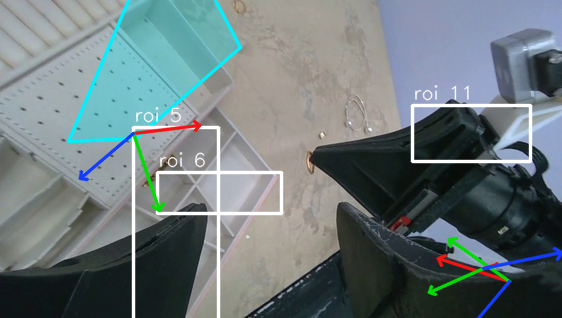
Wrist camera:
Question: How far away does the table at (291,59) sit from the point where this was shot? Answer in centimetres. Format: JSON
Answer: {"estimate_cm": 47.2}

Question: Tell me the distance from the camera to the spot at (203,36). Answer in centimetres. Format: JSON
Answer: {"estimate_cm": 36.2}

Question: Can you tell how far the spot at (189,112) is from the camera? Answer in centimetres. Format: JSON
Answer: {"estimate_cm": 25.8}

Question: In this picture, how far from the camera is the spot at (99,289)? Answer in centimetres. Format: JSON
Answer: {"estimate_cm": 6.2}

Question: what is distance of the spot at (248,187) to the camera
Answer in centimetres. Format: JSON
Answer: {"estimate_cm": 37.9}

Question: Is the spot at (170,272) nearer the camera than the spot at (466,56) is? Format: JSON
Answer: {"estimate": true}

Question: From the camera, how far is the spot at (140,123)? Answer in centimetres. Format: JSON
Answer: {"estimate_cm": 23.0}

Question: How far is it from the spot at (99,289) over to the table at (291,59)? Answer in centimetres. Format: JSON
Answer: {"estimate_cm": 45.7}

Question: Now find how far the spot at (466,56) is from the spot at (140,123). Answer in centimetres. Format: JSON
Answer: {"estimate_cm": 68.3}

